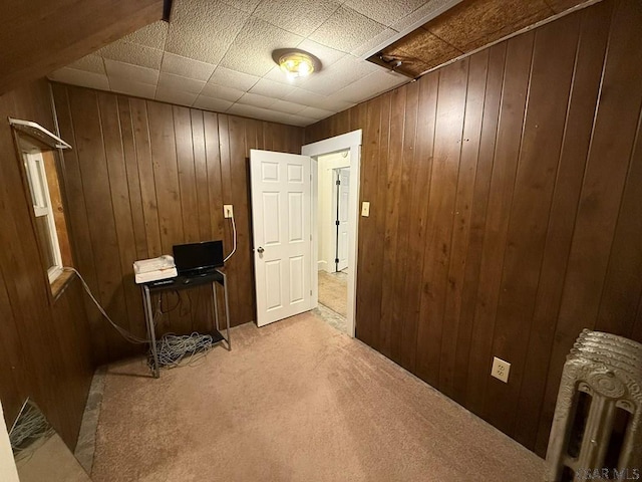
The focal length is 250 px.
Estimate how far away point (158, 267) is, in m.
2.067
